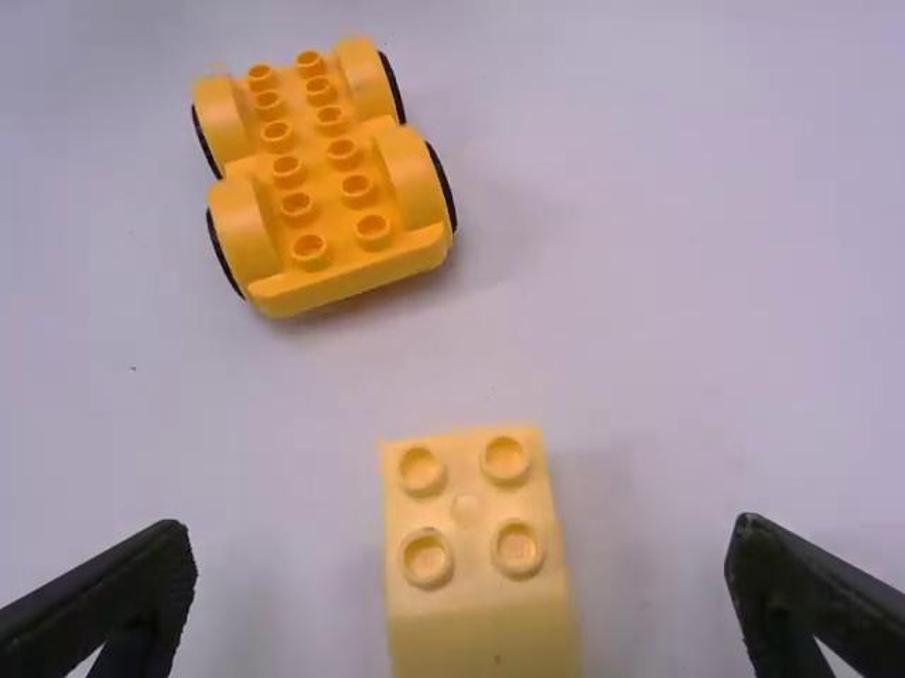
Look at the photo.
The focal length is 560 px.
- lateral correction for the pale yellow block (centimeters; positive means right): 0.3
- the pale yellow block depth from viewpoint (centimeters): 9.8
